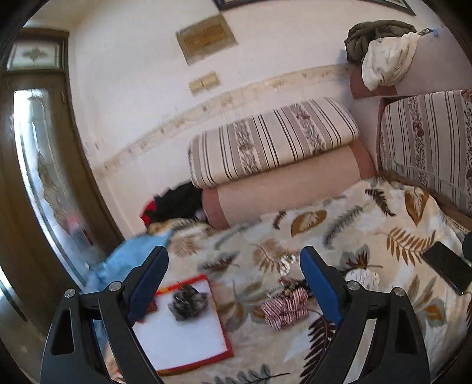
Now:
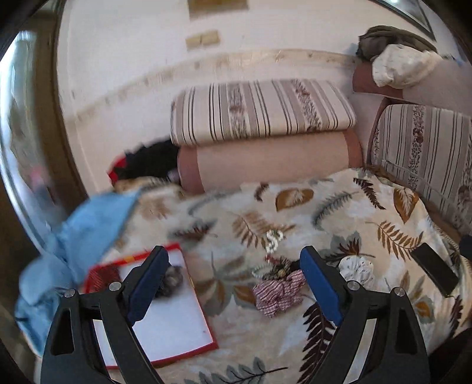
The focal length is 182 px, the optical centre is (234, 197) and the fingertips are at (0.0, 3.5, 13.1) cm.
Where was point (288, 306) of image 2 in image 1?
[293, 320]
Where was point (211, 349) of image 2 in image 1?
[226, 357]
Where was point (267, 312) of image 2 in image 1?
[274, 326]
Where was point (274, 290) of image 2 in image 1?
[278, 306]
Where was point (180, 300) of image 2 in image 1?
[204, 320]
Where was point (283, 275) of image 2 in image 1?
[289, 293]
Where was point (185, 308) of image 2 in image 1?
[208, 326]
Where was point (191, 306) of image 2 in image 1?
[213, 324]
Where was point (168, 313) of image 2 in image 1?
[193, 331]
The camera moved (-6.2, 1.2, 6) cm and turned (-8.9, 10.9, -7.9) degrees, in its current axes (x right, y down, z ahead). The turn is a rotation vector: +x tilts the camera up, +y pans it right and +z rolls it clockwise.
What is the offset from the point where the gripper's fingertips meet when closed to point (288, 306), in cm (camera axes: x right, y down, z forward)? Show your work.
In image 1: (293, 320)
Lens distortion: large, but it has little effect on this depth
Without the rotation = (293, 320) rotated by (8.9, -10.9, 7.9) degrees = (240, 283)
Disparity in x = 240 - 288 = -48 px
Pixels from centre = 240 - 234 = 6 px
Depth = (focal length · move right - pixels from centre · move ahead) / disparity = (182 · (-6.2) - 6 · 6) / (-48) = (-1128.4 - 36) / (-48) = -1164.4 / (-48) = 24.3 cm
Right of the camera ≈ 8.5 cm
Down from the camera ≈ 17.2 cm
From the fingertips = (right, down, depth) - fingertips = (8.5, 17.2, 24.3) - (0.0, 3.5, 13.1) = (8.5, 13.7, 11.2) cm
Would closing now pinch that exact spot? no
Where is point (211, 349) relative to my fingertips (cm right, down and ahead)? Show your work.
In image 1: (226, 357)
Lens distortion: too large to triangulate
Depth by eye ≈ 20.0 cm
Right of the camera ≈ -3.6 cm
Down from the camera ≈ 22.6 cm
From the fingertips = (right, down, depth) - fingertips = (-3.6, 22.6, 20.0) - (0.0, 3.5, 13.1) = (-3.6, 19.1, 6.9) cm
Would closing now pinch that exact spot? no
